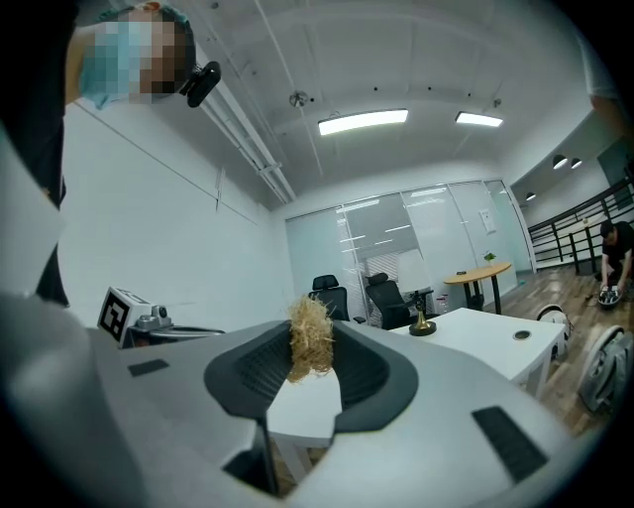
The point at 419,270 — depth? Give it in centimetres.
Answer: 57.4 cm
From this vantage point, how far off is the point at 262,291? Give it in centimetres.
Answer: 193.6 cm
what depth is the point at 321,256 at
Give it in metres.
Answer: 2.519 m
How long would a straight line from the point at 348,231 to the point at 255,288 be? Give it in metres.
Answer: 1.706 m
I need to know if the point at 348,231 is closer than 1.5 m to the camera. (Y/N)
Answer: N
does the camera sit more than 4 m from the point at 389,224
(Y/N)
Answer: N
